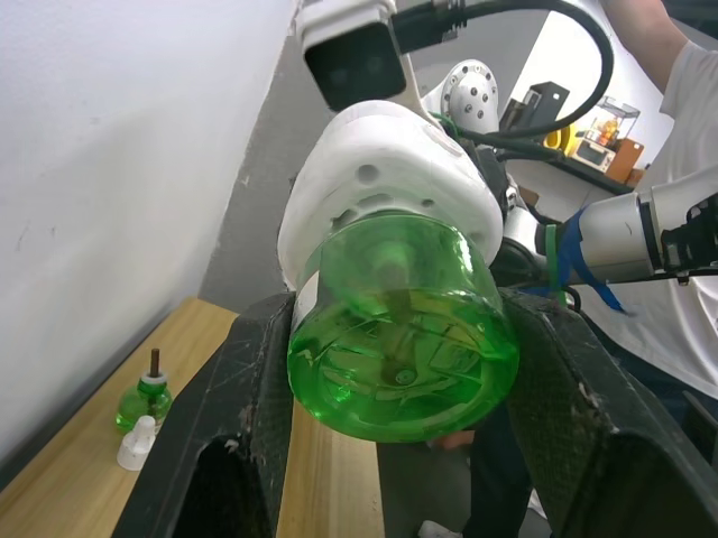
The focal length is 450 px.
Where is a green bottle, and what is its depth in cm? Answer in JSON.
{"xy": [405, 350], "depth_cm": 8.0}
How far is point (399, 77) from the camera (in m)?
0.197
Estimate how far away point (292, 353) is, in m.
0.079
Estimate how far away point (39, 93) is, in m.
0.195
